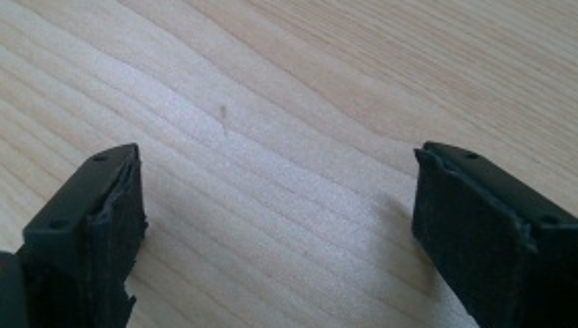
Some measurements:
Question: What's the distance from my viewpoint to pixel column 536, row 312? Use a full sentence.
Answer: The scene depth at pixel column 536, row 312 is 69 millimetres.

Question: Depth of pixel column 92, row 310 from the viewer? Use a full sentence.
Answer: In camera coordinates, pixel column 92, row 310 has a depth of 62 millimetres.

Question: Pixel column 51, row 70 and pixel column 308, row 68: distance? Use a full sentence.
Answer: The estimated distance from pixel column 308, row 68 to pixel column 51, row 70 is 76 millimetres.

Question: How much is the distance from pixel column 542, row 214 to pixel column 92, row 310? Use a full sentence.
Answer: Taking depth into account, pixel column 542, row 214 and pixel column 92, row 310 are 66 millimetres apart.

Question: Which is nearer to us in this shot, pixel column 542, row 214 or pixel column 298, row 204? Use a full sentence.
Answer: Comparing pixel column 542, row 214 and pixel column 298, row 204, the smaller distance from the camera belongs to pixel column 542, row 214.

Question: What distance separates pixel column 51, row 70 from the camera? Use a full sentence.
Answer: The distance between the lens and pixel column 51, row 70 is 123 millimetres.

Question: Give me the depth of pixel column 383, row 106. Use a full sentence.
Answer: From the viewpoint of this photo, pixel column 383, row 106 is 128 millimetres away.

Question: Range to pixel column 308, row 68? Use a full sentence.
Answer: The camera is separated from pixel column 308, row 68 by 132 millimetres.

